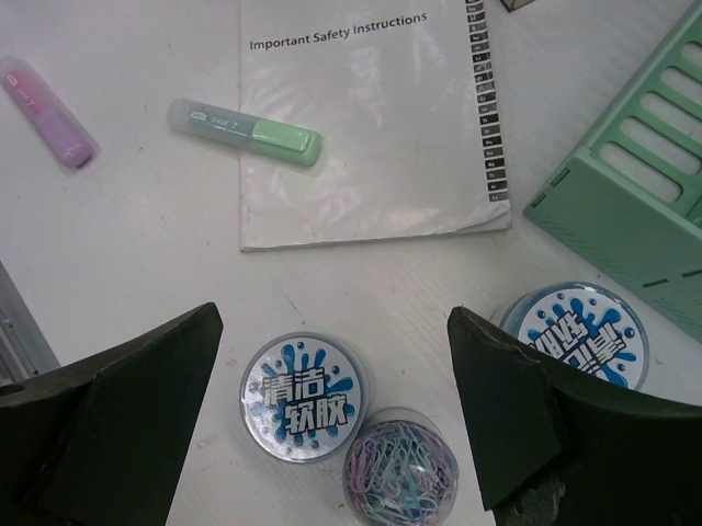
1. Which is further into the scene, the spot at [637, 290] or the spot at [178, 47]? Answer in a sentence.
Of the two, the spot at [637, 290] and the spot at [178, 47], the farther is the spot at [178, 47].
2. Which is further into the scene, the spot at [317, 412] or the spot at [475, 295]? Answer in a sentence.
Of the two, the spot at [317, 412] and the spot at [475, 295], the farther is the spot at [475, 295].
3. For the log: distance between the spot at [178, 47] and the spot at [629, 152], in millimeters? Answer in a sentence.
From the spot at [178, 47] to the spot at [629, 152] it is 343 millimetres.
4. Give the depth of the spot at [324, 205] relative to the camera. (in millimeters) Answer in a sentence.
Measured from the camera, the spot at [324, 205] is 295 millimetres away.
